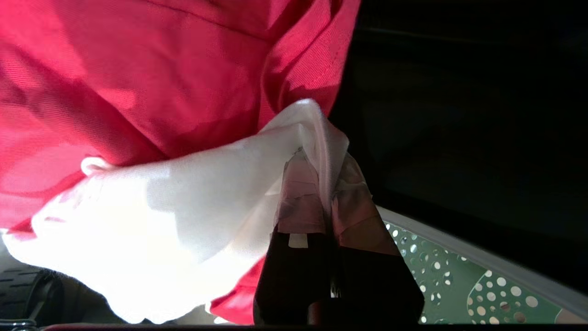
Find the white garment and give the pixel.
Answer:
[183, 207]

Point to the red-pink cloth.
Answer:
(160, 69)

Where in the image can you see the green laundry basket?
(459,284)

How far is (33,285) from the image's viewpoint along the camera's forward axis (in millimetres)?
452
